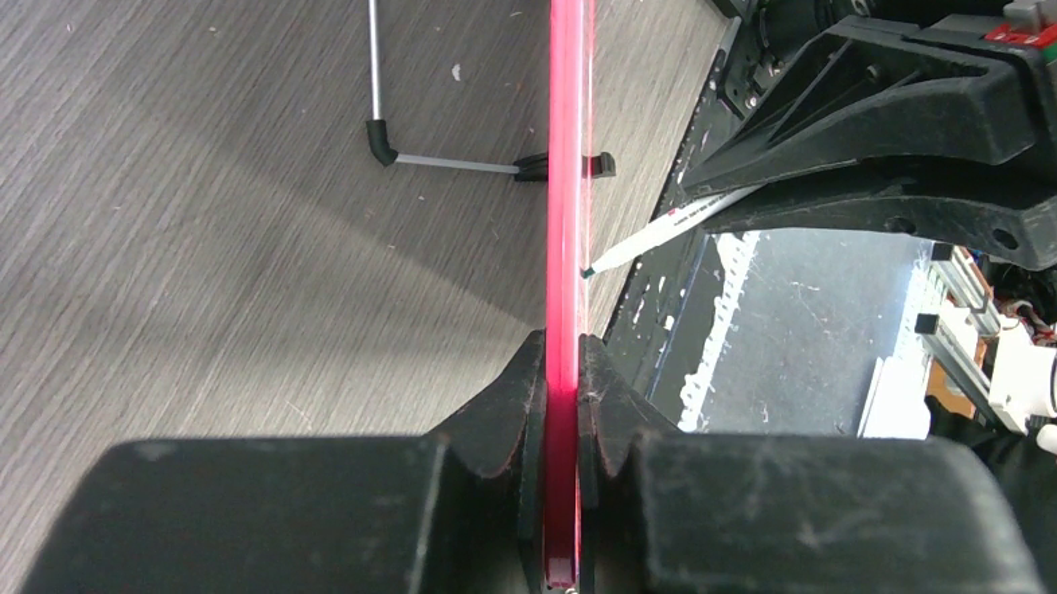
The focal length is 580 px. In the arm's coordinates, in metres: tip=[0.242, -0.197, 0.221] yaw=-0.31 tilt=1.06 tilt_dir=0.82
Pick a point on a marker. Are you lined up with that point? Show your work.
Marker: at (686, 217)
Going straight down, the gripper lands at: (332, 317)
Offset right in the picture ≈ 0.089 m
Offset up in the picture ≈ 0.044 m
Picture right, in the arm's axes = (cos(yaw), sin(yaw)) = (cos(-0.31), sin(-0.31)) = (0.952, -0.305)
Picture up, in the arm's axes = (-sin(yaw), cos(yaw)) = (0.305, 0.952)
Move = offset right × picture right + offset up × picture up = 0.089 × (0.952, -0.305) + 0.044 × (0.305, 0.952) = (0.098, 0.015) m
Target = tip + move = (0.242, -0.197) + (0.098, 0.015) = (0.340, -0.182) m
Distance to move = √(0.098² + 0.015²) = 0.099 m
Lined up (within 0.02 m)? 0.099 ≥ 0.02, so no
